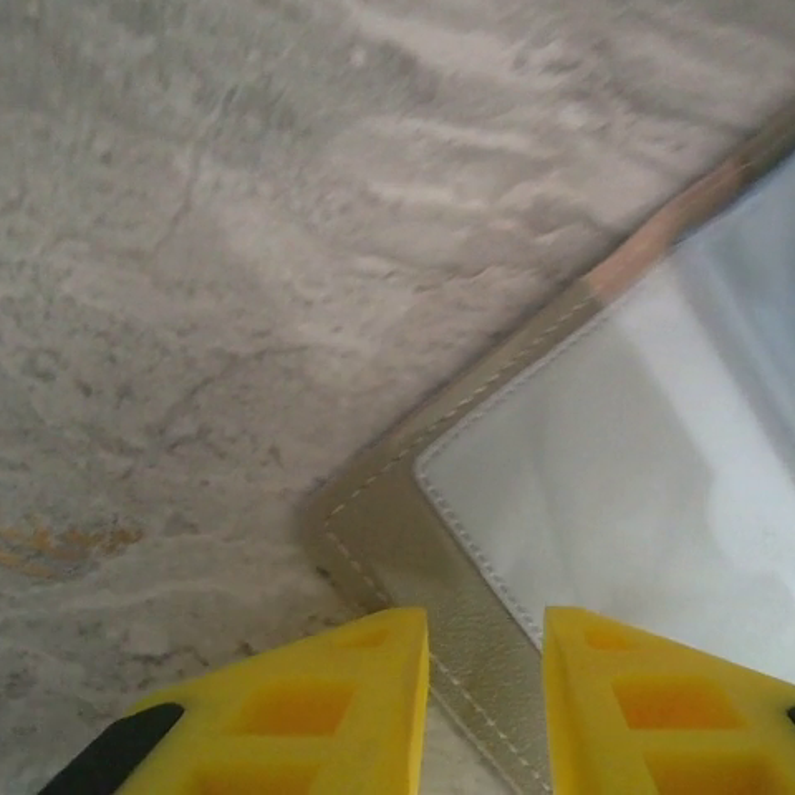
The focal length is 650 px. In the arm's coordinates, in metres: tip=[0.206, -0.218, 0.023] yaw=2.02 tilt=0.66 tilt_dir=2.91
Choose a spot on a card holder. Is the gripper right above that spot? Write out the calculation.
Card holder: at (656, 467)
Going straight down, the gripper lands at: (458, 626)
Gap right in the picture ≈ 0.037 m
Gap up in the picture ≈ 0.024 m
Picture right, in the arm's axes = (cos(yaw), sin(yaw)) = (cos(2.02), sin(2.02)) = (-0.434, 0.901)
Picture up, in the arm's axes = (-sin(yaw), cos(yaw)) = (-0.901, -0.434)
Move = gap right × picture right + gap up × picture up = 0.037 × (-0.434, 0.901) + 0.024 × (-0.901, -0.434) = (-0.038, 0.023) m
New position = tip + move = (0.206, -0.218) + (-0.038, 0.023) = (0.168, -0.195) m
Distance to move = √((-0.038)² + 0.023²) = 0.044 m
Lined up (within 0.02 m)? 0.044 ≥ 0.02, so no
